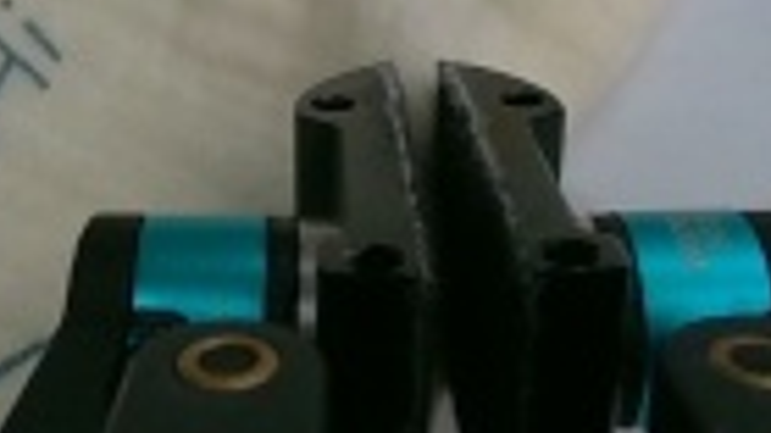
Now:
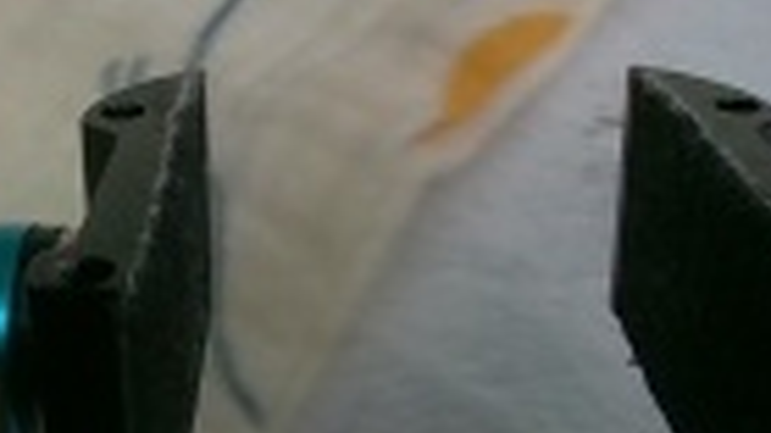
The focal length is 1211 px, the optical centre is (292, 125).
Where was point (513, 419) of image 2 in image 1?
out of view
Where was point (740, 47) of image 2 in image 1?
out of view
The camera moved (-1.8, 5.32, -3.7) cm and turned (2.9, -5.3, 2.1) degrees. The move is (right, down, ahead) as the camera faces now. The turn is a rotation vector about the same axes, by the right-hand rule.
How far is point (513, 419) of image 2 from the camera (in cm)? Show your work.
Same point in image 1: out of view, so can't triangulate
Depth by eye ~ 11.7 cm
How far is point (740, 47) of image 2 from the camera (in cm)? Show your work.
Same point in image 1: out of view, so can't triangulate
Depth by eye ~ 13.8 cm
